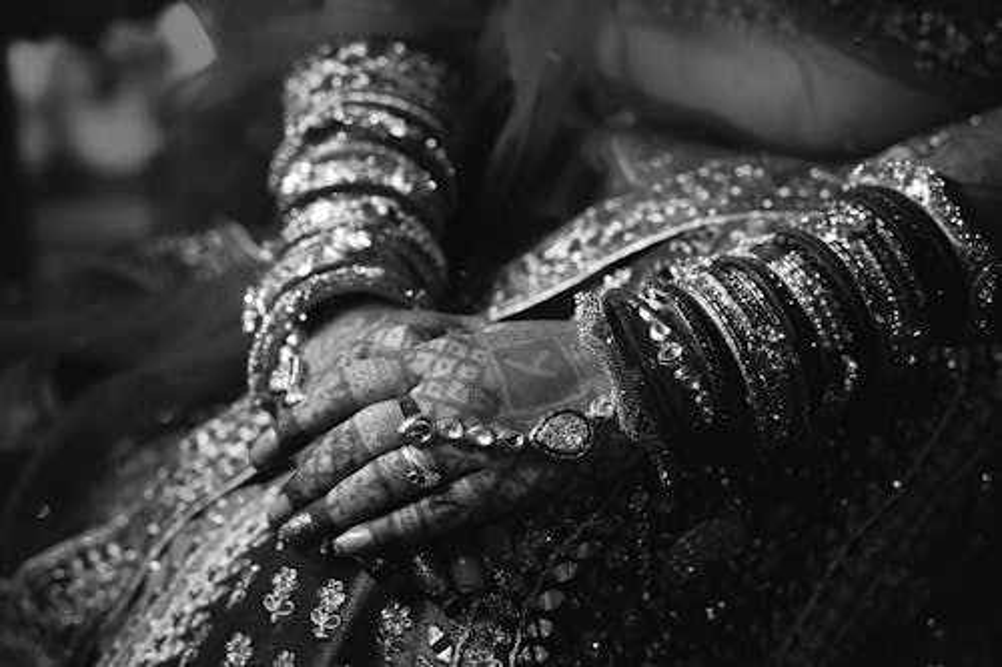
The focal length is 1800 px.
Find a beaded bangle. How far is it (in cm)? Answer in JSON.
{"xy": [642, 383], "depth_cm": 58.7}
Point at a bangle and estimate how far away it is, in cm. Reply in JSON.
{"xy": [365, 151], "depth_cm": 74.5}
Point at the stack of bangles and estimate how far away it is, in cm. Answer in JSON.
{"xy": [351, 199], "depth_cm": 73.0}
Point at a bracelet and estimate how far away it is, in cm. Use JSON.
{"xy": [622, 381], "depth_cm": 58.9}
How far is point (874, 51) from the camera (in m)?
0.699
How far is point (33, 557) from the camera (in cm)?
76.7
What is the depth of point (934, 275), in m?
0.623
